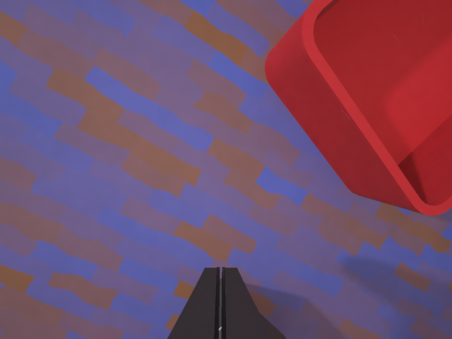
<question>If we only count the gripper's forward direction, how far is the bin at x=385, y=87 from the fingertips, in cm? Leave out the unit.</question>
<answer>10.5</answer>
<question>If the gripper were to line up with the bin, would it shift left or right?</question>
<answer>right</answer>
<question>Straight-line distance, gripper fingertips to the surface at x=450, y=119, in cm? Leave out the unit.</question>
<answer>21.9</answer>
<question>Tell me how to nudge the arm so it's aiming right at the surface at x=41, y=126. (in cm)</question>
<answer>left 11.2; up 5.7</answer>
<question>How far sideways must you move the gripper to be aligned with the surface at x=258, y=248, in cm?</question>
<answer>right 2.8</answer>
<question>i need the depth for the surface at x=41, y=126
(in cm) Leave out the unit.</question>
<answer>14.2</answer>
